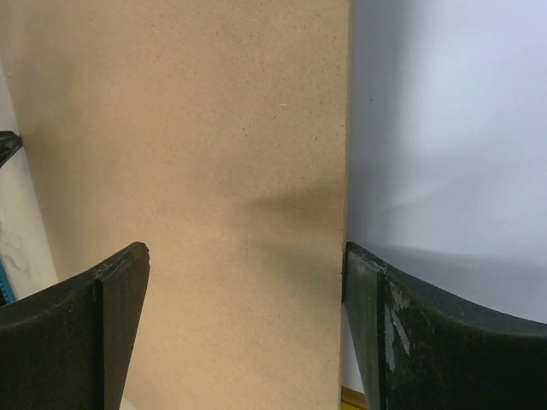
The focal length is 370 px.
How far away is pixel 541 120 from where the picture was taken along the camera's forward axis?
0.382 feet

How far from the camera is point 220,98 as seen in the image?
6.51 inches

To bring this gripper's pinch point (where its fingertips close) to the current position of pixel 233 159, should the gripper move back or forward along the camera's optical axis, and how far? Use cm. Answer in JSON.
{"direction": "forward", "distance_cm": 2.1}

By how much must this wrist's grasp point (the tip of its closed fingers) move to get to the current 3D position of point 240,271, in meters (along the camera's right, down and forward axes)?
(-0.004, 0.016, 0.037)

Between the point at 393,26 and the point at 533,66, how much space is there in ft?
0.143

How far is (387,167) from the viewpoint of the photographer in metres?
0.146

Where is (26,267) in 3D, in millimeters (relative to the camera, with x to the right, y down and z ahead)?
(-274, 70, 390)

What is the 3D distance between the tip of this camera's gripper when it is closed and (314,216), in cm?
3.2

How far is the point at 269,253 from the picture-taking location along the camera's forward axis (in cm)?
17.2

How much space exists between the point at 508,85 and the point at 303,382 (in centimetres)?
14.9

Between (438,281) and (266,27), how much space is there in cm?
11.8

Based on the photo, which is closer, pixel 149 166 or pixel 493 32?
pixel 493 32

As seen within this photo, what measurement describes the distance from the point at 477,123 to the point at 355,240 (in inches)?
2.52

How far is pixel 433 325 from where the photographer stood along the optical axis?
77 mm

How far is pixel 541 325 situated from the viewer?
0.073m

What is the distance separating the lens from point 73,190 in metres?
0.271

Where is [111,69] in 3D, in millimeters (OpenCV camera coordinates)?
(-92, -77, 205)

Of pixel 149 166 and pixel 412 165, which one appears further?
pixel 149 166

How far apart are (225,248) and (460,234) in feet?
0.347

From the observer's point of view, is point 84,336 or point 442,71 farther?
point 442,71

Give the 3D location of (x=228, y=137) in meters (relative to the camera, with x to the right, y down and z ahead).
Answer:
(-0.021, -0.030, 0.168)

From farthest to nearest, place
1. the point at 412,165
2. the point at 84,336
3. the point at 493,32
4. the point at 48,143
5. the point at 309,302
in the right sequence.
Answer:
the point at 48,143 → the point at 309,302 → the point at 412,165 → the point at 493,32 → the point at 84,336

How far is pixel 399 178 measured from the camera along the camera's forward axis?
0.144 meters

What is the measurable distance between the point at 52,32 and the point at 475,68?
0.241 meters

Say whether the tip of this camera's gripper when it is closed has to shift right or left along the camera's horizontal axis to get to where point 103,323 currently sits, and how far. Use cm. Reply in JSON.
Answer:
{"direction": "left", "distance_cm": 3.4}

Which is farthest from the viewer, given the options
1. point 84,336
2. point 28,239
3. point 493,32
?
point 28,239

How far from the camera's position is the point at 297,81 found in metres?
0.141
